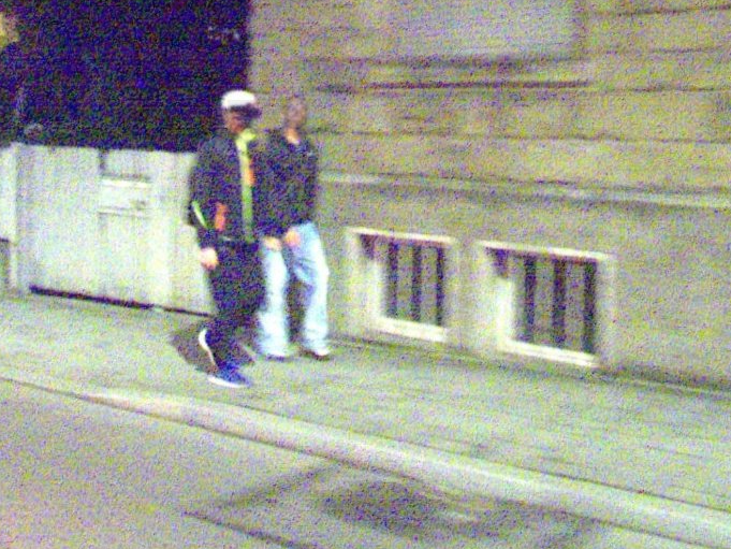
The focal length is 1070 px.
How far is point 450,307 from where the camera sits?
7571 millimetres

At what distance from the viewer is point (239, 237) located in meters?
6.67

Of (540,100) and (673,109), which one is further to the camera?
(540,100)

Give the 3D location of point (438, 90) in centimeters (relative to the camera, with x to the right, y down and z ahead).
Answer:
(52, -127, 754)

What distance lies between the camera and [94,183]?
10.3 metres

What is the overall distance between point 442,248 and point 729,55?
8.24 ft

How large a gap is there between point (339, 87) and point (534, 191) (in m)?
1.89

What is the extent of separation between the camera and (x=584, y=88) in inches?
268

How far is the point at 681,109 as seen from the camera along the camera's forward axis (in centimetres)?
638

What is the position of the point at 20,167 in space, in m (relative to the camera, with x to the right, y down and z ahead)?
(-3.59, -1.10, 11.06)

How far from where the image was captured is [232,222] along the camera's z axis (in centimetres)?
663

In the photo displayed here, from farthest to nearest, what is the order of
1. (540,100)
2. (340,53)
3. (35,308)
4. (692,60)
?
(35,308), (340,53), (540,100), (692,60)

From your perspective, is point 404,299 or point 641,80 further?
point 404,299

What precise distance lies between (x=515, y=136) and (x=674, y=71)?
119 cm

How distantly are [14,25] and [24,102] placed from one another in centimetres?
116

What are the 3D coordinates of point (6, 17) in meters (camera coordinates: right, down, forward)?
(-5.25, -3.65, 15.32)

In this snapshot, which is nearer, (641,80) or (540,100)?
(641,80)

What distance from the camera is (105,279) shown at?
10352mm

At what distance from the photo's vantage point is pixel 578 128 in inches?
269

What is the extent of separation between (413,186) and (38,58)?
10.5 m

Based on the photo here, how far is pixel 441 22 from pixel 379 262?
72.8 inches

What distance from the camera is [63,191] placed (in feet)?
34.9

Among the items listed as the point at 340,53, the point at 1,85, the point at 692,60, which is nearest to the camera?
the point at 692,60
